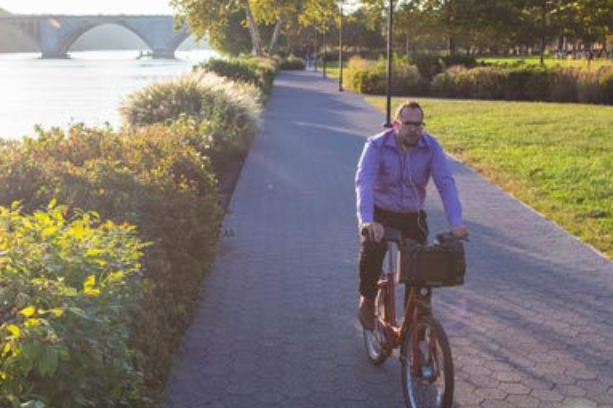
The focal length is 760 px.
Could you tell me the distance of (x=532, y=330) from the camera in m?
6.17

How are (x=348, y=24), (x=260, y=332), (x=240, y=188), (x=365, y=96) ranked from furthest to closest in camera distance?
1. (x=348, y=24)
2. (x=365, y=96)
3. (x=240, y=188)
4. (x=260, y=332)

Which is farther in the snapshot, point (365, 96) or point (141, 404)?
point (365, 96)

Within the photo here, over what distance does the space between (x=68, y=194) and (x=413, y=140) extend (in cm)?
273

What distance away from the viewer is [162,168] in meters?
7.22

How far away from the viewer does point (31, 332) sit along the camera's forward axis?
2.57 metres

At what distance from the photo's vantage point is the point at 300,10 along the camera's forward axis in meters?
40.2

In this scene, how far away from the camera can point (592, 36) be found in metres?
50.3

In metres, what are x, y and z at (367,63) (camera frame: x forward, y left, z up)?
(39.65, -3.11, 7.37)

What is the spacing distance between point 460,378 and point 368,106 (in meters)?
25.0

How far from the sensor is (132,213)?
5.65 m

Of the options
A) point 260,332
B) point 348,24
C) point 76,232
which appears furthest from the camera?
point 348,24

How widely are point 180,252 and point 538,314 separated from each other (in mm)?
3009

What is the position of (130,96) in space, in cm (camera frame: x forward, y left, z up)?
(1731, 412, 251)

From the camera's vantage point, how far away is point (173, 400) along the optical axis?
4759 millimetres

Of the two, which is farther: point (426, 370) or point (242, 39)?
point (242, 39)

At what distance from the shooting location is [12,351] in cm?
262

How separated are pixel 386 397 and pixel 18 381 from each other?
277 cm

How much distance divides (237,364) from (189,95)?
11885 millimetres

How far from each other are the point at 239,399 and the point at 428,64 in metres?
31.9

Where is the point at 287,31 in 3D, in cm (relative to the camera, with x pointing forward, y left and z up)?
(7454, 197, 1717)

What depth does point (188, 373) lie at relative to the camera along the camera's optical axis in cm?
517

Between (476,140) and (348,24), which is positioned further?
(348,24)
